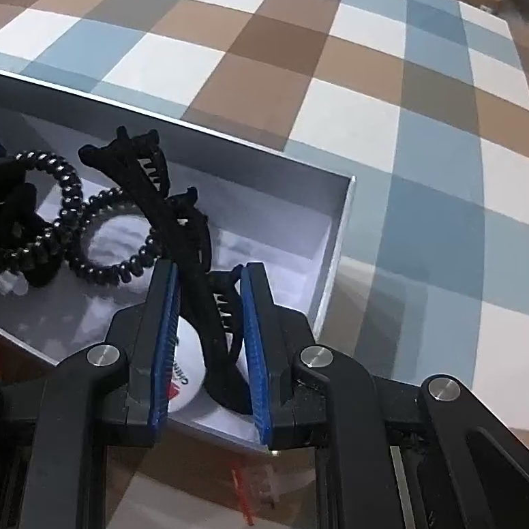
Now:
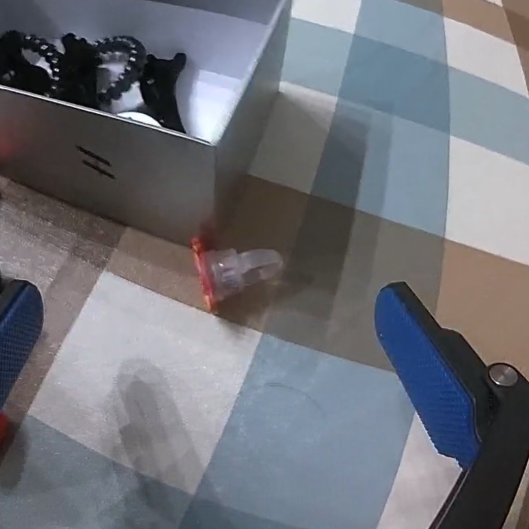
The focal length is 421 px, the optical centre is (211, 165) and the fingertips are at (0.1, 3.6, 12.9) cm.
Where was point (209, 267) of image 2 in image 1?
[247, 490]
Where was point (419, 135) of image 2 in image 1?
[452, 305]
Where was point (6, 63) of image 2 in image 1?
[13, 216]
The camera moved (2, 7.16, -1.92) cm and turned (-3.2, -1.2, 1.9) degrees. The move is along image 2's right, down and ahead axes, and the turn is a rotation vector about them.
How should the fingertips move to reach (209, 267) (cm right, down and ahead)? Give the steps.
In image 1: (247, 490)
Lens distortion: too large to triangulate
Depth ≈ 14.0 cm
Right of the camera = (x − centre x) × depth ÷ focal length = (209 − 211) × 14.0 ÷ 421 = -0.1 cm
Down from the camera = (y − centre y) × depth ÷ focal length = (267 − 165) × 14.0 ÷ 421 = 3.4 cm
Offset = (right, down, depth) − fingertips = (-0.1, 3.4, 14.0) − (0.1, 3.6, 12.9) = (-0.2, -0.2, 1.1) cm
Between the fingers? maybe
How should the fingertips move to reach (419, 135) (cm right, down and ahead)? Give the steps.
In image 1: (452, 305)
Lens distortion: too large to triangulate
Depth ≈ 19.8 cm
Right of the camera ≈ 10.7 cm
Down from the camera ≈ -1.5 cm
Offset = (right, down, depth) − fingertips = (10.7, -1.5, 19.8) − (0.1, 3.6, 12.9) = (10.6, -5.1, 6.9) cm
Between the fingers? no
